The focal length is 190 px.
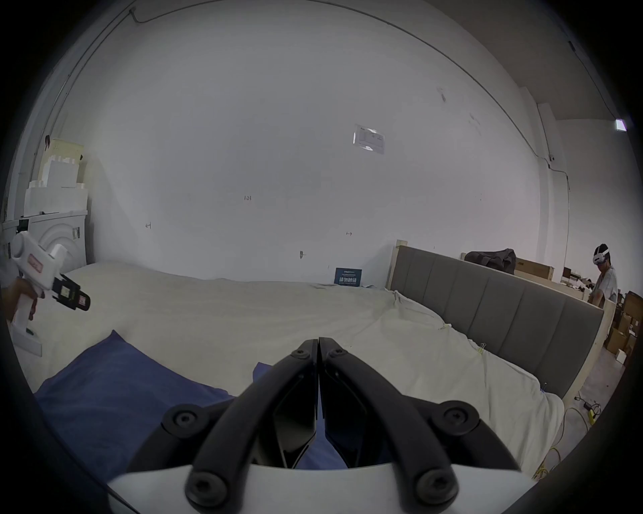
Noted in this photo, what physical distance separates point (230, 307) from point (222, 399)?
0.42m

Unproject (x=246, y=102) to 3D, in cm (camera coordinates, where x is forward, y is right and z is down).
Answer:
(82.5, -44.6, -91.8)

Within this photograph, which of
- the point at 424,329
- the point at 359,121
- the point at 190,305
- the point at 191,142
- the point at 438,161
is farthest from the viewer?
the point at 438,161

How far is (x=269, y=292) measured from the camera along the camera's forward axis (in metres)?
0.88

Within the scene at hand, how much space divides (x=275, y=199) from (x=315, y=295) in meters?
0.56

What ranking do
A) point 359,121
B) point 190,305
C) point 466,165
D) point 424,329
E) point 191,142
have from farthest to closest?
point 466,165, point 359,121, point 191,142, point 424,329, point 190,305

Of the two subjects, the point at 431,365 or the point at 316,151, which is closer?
the point at 431,365

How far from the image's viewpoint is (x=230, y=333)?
501mm

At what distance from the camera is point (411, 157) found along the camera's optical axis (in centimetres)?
114.4

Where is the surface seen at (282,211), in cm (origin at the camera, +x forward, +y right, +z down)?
(102.3, -21.9, -25.2)

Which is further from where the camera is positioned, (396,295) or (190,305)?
(396,295)

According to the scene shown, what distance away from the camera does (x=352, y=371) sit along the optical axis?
70 millimetres

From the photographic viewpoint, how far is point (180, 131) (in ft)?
2.48

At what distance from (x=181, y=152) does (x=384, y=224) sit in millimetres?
1343

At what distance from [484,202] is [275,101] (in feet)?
6.79

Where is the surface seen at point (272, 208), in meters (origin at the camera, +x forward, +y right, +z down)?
(1.005, -0.273, -0.271)

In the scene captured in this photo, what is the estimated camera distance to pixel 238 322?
569mm

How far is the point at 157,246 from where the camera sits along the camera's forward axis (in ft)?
2.84

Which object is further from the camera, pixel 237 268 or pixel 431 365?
pixel 237 268

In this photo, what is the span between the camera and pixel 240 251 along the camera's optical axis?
1006 mm

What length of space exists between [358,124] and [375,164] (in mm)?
291

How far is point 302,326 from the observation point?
617mm

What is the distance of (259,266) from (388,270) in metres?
0.84
